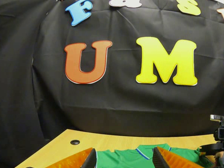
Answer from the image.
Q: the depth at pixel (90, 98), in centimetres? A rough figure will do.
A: 68 cm
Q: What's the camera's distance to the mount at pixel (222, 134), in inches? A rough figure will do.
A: 9 in
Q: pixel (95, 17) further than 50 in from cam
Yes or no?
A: No
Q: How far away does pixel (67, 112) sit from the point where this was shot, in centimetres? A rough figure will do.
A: 71 cm
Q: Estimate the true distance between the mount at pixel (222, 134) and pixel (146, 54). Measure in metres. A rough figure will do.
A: 0.56 m
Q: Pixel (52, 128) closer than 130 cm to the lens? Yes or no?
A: Yes
